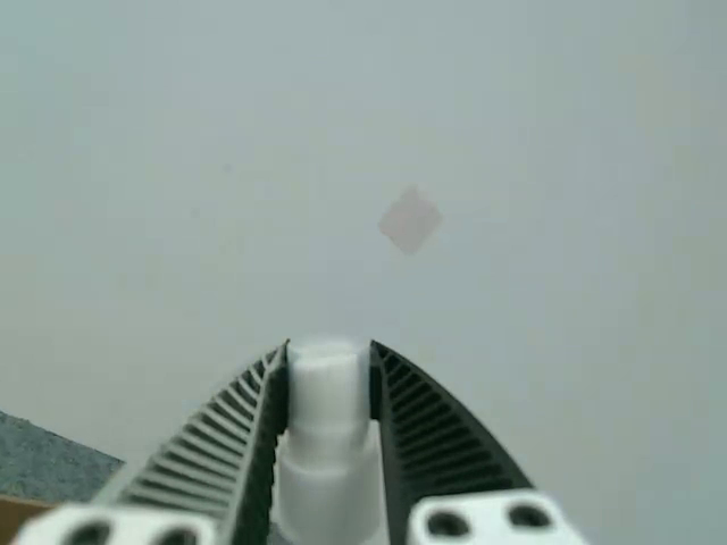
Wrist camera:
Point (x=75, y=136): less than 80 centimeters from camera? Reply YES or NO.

YES

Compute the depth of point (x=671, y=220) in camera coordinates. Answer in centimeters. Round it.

Maybe 63 centimeters.

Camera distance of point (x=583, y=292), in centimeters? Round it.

Roughly 64 centimeters.

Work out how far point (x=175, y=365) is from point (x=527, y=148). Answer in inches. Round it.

About 17 inches, straight-line.

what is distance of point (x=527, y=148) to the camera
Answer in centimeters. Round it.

The depth is 57 centimeters.

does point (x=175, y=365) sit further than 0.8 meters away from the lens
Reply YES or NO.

NO

